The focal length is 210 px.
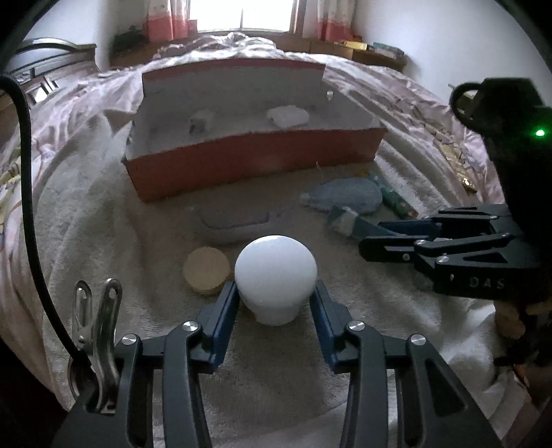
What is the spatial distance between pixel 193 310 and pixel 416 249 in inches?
5.66

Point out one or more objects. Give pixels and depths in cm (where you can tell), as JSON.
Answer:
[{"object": "window", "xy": [241, 13]}, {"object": "cream towel", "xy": [86, 206]}, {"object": "bed", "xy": [396, 93], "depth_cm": 50.7}, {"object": "white jar", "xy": [275, 275], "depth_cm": 9.5}]

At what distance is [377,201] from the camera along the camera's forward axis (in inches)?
7.30

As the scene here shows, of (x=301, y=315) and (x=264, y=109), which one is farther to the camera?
(x=264, y=109)

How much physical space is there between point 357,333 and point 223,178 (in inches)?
6.40

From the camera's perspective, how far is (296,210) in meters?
0.180

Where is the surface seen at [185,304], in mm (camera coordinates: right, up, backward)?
(-58, -47, -123)

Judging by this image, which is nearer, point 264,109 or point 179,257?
point 179,257

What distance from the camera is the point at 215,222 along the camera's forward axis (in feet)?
0.538

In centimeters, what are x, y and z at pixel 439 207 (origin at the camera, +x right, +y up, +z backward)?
(19.7, 2.9, -20.0)

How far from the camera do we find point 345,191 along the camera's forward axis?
0.183m

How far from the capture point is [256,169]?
0.620 feet

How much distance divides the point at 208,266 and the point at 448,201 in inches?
12.43

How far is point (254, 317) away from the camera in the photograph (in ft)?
0.409

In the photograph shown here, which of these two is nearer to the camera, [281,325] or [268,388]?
[268,388]

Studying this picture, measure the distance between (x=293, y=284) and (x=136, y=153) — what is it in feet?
0.612

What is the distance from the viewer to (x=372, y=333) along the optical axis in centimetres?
7.1

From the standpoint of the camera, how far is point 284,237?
0.353 feet
